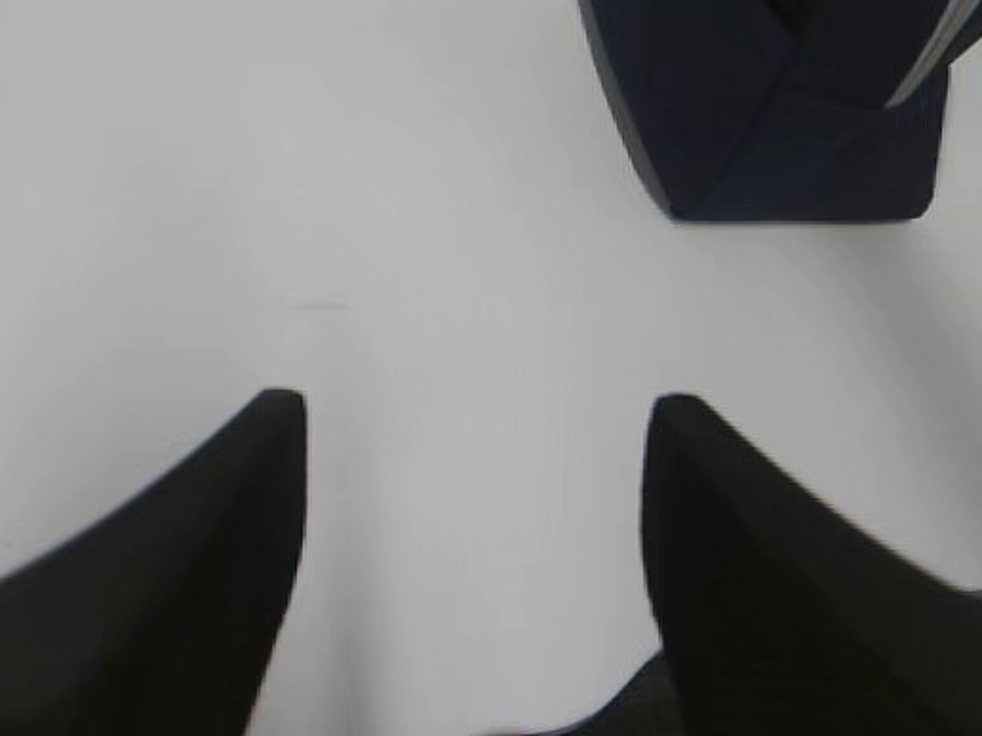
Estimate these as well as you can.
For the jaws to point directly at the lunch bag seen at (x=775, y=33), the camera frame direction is up.
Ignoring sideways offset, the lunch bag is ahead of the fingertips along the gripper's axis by twelve inches.
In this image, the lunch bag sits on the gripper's right.
